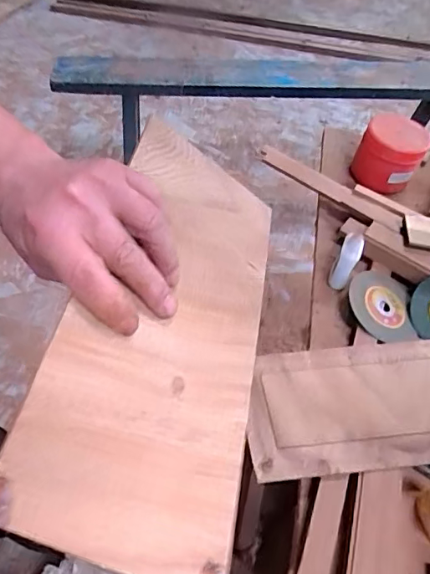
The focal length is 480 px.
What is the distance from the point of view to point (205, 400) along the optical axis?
0.307 meters

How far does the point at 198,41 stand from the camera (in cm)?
240.7

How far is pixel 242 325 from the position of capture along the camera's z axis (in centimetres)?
35.2

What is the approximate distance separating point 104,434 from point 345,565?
34.1 cm

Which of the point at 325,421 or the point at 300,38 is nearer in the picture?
the point at 325,421

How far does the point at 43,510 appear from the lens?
0.217 metres

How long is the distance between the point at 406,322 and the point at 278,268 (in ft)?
3.098

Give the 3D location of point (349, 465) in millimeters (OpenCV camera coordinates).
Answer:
(132, 177, 520)

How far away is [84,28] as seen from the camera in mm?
2289

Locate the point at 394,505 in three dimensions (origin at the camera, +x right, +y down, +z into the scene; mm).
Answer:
(175, 214, 521)

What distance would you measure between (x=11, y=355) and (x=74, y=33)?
1795 mm

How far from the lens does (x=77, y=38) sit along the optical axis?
2295mm

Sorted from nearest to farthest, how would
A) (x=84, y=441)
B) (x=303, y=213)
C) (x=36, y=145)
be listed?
(x=84, y=441)
(x=36, y=145)
(x=303, y=213)

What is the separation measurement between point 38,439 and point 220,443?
117 millimetres

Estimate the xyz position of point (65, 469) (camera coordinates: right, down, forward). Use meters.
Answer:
(-0.071, 0.086, 0.229)

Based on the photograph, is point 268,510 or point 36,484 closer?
point 36,484

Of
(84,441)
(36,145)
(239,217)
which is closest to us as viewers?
(84,441)

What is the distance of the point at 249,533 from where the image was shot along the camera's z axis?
108.1cm

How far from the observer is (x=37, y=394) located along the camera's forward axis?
233 mm

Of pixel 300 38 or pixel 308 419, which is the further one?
pixel 300 38

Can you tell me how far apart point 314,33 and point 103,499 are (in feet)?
8.754

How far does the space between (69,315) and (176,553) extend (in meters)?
0.134

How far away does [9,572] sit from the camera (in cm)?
102.7
